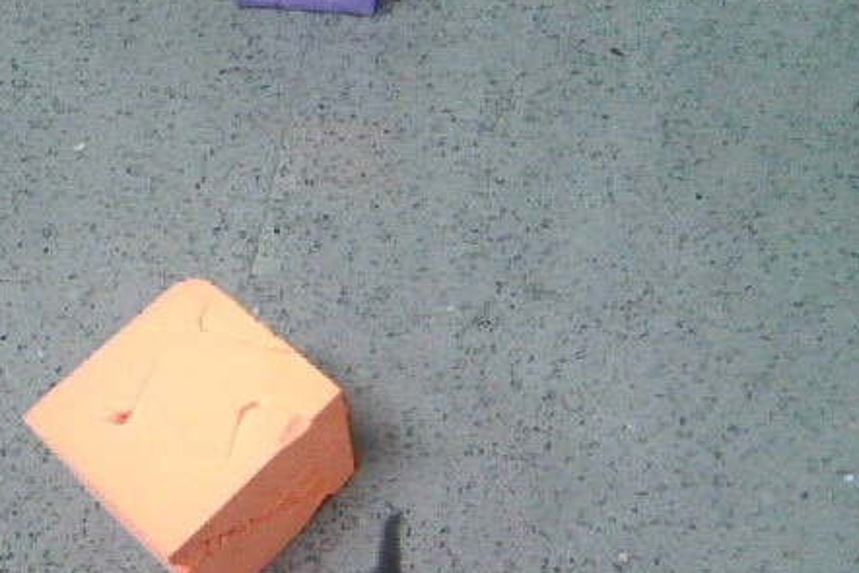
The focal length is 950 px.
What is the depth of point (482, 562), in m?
0.29
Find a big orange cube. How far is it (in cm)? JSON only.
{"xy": [195, 424], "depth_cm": 25.0}
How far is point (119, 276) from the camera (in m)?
0.35
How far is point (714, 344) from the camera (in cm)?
31.8
